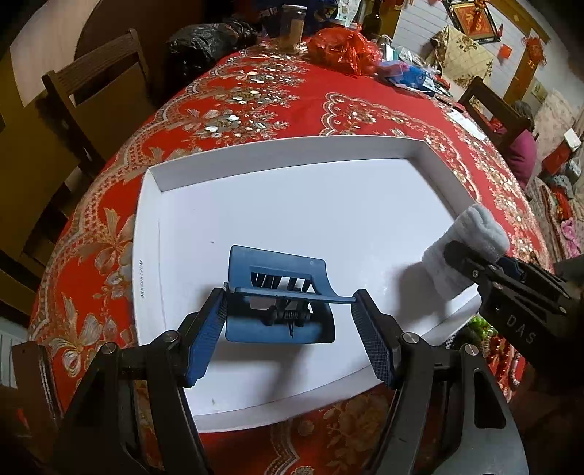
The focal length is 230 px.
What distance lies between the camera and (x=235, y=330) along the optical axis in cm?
10.6

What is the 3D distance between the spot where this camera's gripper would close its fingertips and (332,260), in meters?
0.064

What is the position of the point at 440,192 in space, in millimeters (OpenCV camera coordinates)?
(202, -62, 246)

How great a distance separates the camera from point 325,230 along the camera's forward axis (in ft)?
0.637

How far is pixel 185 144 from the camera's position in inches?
9.60

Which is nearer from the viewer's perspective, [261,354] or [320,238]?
[261,354]

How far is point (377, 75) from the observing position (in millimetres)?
495

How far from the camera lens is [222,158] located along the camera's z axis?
0.199 metres

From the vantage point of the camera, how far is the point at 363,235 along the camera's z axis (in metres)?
0.196

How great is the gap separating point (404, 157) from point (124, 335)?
0.375m

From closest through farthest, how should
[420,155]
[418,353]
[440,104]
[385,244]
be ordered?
[418,353]
[385,244]
[420,155]
[440,104]

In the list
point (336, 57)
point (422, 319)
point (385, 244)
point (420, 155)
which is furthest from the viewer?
point (336, 57)

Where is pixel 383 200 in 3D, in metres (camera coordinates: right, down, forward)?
(0.100, -0.041, 0.222)

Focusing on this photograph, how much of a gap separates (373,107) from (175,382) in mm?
471

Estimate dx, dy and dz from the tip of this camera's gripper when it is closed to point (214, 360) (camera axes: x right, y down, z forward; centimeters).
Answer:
(-5.0, 4.8, 0.1)

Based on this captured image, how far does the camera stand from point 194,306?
15.0 cm

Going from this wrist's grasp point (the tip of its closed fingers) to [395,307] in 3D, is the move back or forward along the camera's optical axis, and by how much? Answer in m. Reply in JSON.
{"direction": "forward", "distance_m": 0.032}

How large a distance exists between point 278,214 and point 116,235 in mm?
161

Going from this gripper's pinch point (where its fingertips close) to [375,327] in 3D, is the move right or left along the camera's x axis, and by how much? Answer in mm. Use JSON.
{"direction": "right", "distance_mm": 36}

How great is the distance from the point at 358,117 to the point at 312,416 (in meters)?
0.395

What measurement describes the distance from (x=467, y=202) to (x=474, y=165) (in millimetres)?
220

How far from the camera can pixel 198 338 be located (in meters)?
0.074

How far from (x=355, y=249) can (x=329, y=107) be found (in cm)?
26.7

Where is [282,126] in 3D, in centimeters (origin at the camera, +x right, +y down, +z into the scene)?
(-0.8, -15.3, 27.7)

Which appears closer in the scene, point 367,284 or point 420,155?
point 367,284

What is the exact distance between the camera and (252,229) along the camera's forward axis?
0.616 feet
